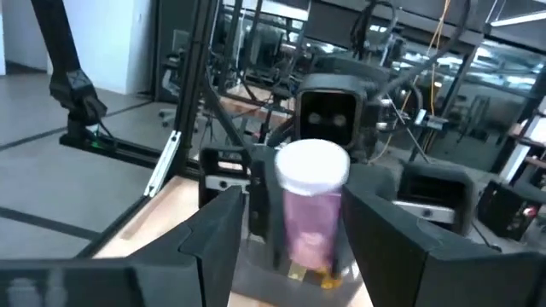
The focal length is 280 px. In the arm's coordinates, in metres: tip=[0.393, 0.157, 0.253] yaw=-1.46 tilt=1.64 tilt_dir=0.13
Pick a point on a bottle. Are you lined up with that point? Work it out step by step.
Bottle: at (311, 209)
Spot straight below the gripper: (298, 199)
Offset right in the image ≈ 0.008 m
Offset up in the image ≈ 0.005 m, after correcting for the viewing angle (in raw pixels, the point is below the landing spot)
Image right, in the arm's axes = (cos(yaw), sin(yaw)) = (cos(-1.46), sin(-1.46)) = (0.111, -0.994)
Image up, in the arm's axes = (-sin(yaw), cos(yaw)) = (0.994, 0.111)
Move = offset right · image right + offset up · image up = 0.008 · (0.111, -0.994) + 0.005 · (0.994, 0.111) = (0.006, -0.007) m
Goal = tip + move = (0.393, 0.157) + (0.006, -0.007) = (0.399, 0.150) m
Distance to move = √(0.006² + (-0.007)²) = 0.009 m
Lined up (within 0.02 m)? 0.009 < 0.02, so yes
